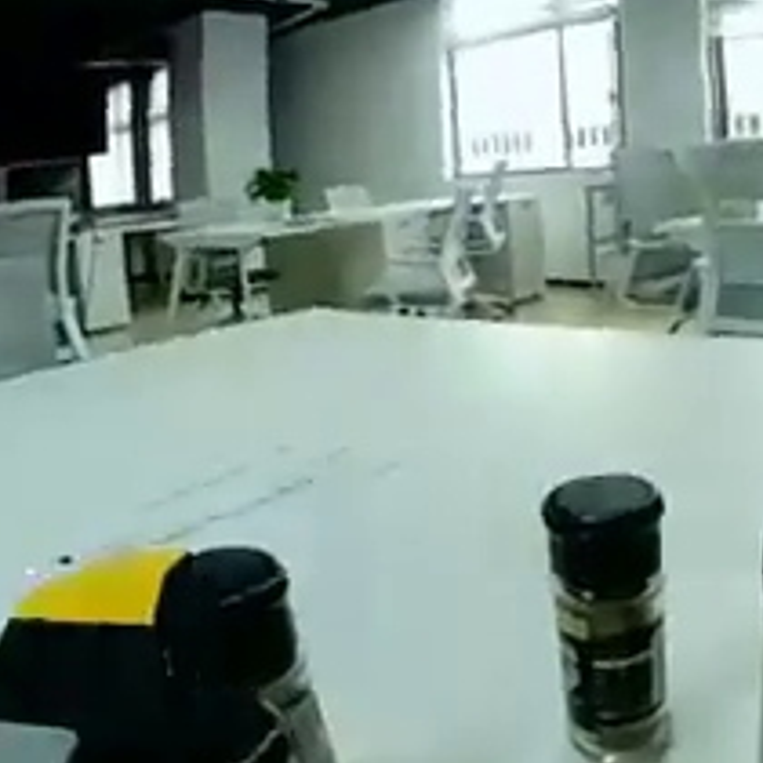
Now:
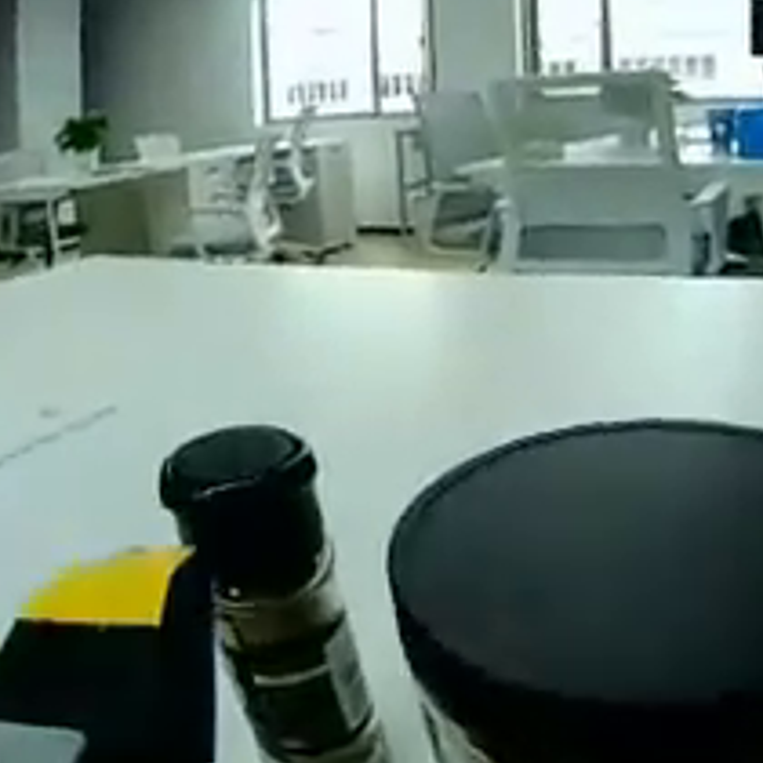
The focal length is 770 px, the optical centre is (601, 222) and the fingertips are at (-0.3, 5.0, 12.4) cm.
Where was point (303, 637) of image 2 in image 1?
[637, 631]
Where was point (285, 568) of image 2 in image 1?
[630, 581]
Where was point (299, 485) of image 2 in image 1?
[650, 520]
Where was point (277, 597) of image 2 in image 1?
[621, 601]
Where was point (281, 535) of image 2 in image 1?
[631, 557]
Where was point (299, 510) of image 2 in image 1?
[647, 539]
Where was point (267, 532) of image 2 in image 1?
[620, 554]
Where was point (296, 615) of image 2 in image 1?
[633, 615]
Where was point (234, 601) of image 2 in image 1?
[586, 602]
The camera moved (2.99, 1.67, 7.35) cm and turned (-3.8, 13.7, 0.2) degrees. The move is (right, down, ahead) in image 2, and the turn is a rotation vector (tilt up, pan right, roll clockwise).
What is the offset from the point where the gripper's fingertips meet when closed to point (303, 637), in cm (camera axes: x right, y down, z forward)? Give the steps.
In image 1: (637, 631)
Lens distortion: too large to triangulate
Depth by eye ≈ 15.9 cm
Right of the camera ≈ -7.3 cm
Down from the camera ≈ 10.2 cm
From the fingertips = (right, down, depth) − fingertips = (-7.3, 10.2, 15.9) − (-0.3, 5.0, 12.4) = (-7.0, 5.2, 3.5) cm
Would the fingertips close on that exact spot? no
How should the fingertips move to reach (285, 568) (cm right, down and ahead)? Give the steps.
In image 1: (630, 581)
Lens distortion: too large to triangulate
Depth by eye ≈ 15.5 cm
Right of the camera ≈ -7.4 cm
Down from the camera ≈ 8.0 cm
From the fingertips = (right, down, depth) − fingertips = (-7.4, 8.0, 15.5) − (-0.3, 5.0, 12.4) = (-7.1, 3.0, 3.1) cm
Would the fingertips close on that exact spot? no
